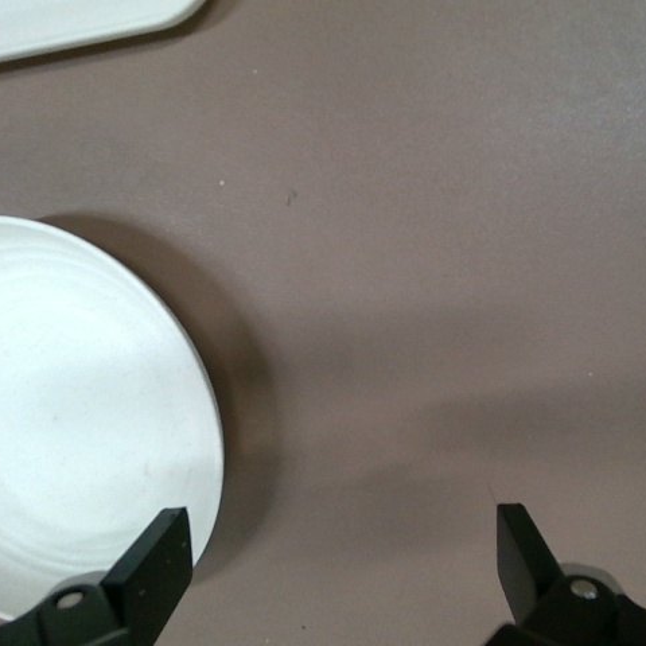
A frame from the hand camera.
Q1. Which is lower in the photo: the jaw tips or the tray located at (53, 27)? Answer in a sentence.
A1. The jaw tips are lower in the photo.

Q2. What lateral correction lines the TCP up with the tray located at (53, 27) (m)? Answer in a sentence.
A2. To be in line with the tray located at (53, 27), the fingertips should slide 0.125 m left.

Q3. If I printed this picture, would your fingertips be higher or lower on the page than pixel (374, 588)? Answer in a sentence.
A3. In the picture, the fingertips appear higher than pixel (374, 588).

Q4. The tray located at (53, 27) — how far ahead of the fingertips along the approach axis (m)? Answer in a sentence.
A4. Counting only the direction the gripper points, the tray located at (53, 27) is ahead of the jaw tips by 0.075 m.

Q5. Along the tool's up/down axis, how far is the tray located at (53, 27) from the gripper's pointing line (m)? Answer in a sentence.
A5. In the wrist camera image, the vertical offset of the tray located at (53, 27) from the gripper's pointing line is 0.177 m up.

